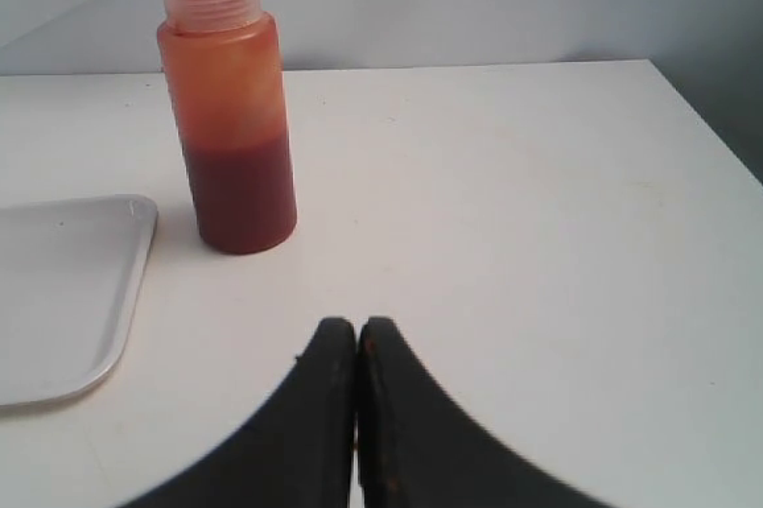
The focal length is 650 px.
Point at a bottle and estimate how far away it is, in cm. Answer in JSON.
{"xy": [219, 48], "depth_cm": 38.4}
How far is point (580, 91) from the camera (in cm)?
70.7
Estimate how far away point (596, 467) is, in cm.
31.1
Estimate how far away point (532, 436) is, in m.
0.33
